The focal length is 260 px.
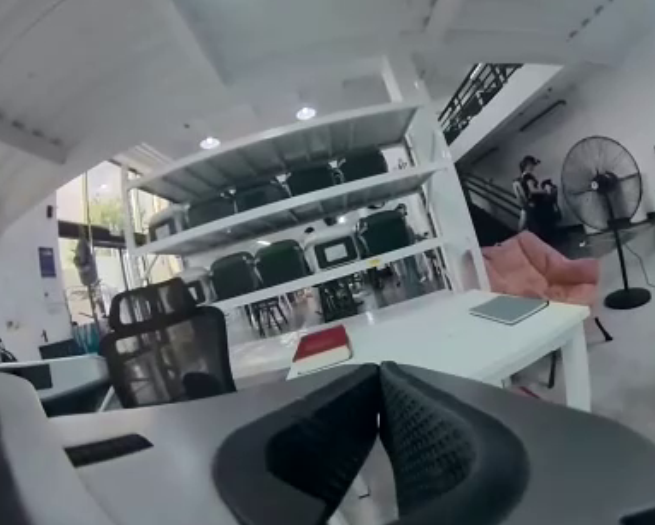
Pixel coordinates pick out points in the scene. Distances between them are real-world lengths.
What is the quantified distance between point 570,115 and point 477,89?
2.091 meters

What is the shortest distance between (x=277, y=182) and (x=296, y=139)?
1.014ft

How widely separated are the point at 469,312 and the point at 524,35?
11.067ft

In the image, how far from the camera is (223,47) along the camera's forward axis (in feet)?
5.606

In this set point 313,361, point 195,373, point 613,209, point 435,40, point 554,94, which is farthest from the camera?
point 554,94

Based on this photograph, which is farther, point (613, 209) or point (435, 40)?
point (435, 40)

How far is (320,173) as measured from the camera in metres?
1.541

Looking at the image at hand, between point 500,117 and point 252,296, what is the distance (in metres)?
4.871

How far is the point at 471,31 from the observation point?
1.807 metres

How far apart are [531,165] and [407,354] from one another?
5226mm

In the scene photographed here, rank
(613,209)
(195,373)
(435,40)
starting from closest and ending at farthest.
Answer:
1. (195,373)
2. (613,209)
3. (435,40)

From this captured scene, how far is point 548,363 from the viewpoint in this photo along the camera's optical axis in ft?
4.440

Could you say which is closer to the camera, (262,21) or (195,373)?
(195,373)

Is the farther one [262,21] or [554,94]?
[554,94]

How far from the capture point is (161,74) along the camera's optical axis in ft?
5.854

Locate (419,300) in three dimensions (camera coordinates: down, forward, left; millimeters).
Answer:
(306, 1941, -716)

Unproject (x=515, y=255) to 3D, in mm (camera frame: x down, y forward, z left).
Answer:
(-31, 1739, -1498)

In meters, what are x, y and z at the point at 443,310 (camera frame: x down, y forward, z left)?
(0.201, 0.967, -0.460)

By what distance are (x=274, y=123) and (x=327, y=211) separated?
2.507 m

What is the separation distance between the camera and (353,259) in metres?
1.550

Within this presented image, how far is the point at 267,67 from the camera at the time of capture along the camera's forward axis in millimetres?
1944

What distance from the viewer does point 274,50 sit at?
1881mm

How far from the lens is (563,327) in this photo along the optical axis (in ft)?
1.542
